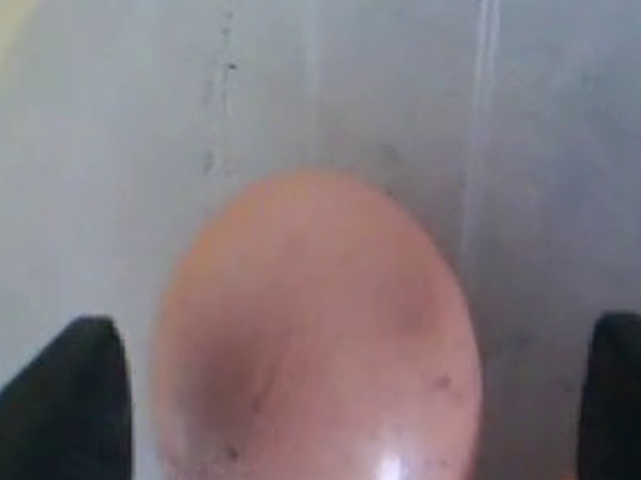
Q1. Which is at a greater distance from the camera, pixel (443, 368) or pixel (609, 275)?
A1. Pixel (609, 275).

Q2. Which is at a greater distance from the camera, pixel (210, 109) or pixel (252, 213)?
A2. Pixel (210, 109).

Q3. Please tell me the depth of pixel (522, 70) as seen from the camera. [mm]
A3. 149 mm.

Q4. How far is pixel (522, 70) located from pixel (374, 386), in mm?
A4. 47 mm.

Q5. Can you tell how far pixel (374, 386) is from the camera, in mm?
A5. 132 mm.

